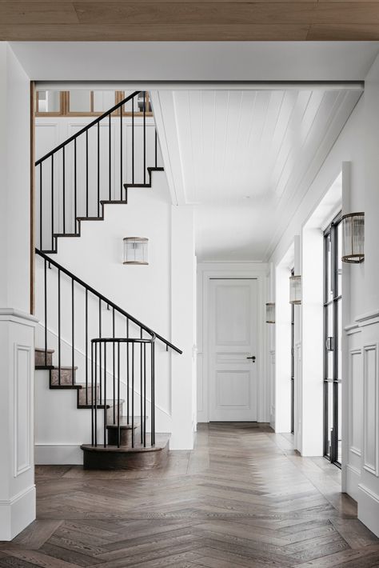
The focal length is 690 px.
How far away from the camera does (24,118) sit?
368 centimetres

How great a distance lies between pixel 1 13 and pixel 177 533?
8.50 feet

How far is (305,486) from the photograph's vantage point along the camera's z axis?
4902 millimetres

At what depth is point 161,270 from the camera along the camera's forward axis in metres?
7.13

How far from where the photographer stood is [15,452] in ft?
11.1

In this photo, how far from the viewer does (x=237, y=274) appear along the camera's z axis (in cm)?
1137

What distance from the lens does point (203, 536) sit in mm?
3395

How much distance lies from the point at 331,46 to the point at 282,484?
308cm

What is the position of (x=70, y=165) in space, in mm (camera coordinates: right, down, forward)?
(-1400, -1400, 8180)

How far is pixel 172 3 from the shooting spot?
2.99 m

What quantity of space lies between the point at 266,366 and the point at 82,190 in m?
4.55

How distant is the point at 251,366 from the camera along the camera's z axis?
36.8 ft

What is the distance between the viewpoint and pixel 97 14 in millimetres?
3057

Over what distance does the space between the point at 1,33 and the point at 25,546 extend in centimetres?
239

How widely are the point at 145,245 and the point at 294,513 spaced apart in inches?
143

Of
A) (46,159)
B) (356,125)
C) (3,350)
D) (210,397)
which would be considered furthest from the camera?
(210,397)

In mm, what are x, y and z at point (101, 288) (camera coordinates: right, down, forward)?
(-901, 45, 7078)

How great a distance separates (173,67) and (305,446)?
4130mm

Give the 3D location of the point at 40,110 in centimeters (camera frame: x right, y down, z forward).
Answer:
(-187, -218, 871)

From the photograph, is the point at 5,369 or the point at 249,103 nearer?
the point at 5,369

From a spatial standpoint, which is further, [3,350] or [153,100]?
[153,100]

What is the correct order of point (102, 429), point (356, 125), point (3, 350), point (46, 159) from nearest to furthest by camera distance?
1. point (3, 350)
2. point (356, 125)
3. point (102, 429)
4. point (46, 159)
